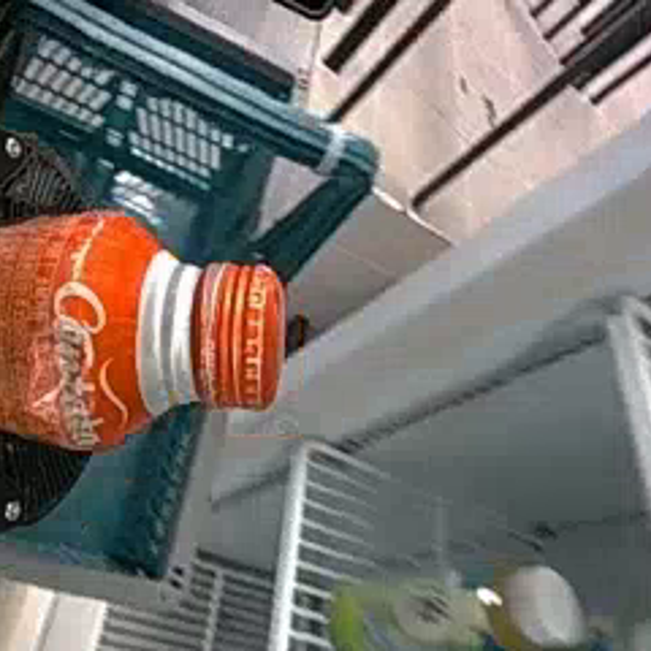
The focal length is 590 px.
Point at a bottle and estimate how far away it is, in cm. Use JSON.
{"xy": [36, 329], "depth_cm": 13.4}
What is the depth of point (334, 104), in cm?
135.9
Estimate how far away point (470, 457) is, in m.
0.527
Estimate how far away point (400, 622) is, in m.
0.399
